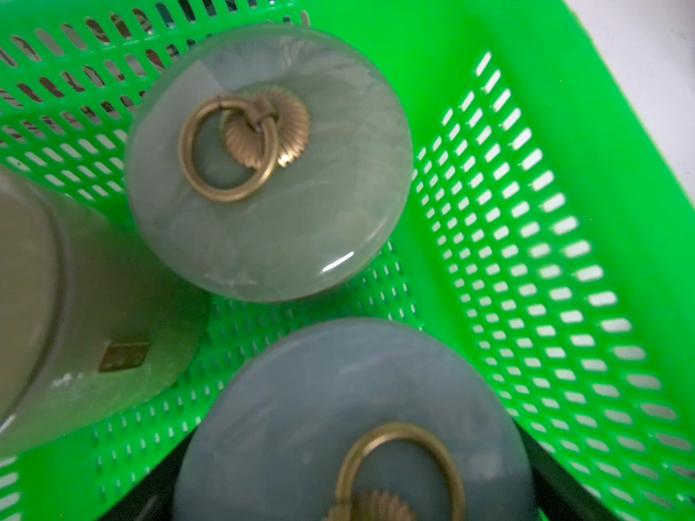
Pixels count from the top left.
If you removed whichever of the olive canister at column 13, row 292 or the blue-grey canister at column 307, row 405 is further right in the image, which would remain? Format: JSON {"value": "the olive canister"}
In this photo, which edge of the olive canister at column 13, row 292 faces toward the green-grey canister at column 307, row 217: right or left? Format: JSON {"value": "right"}
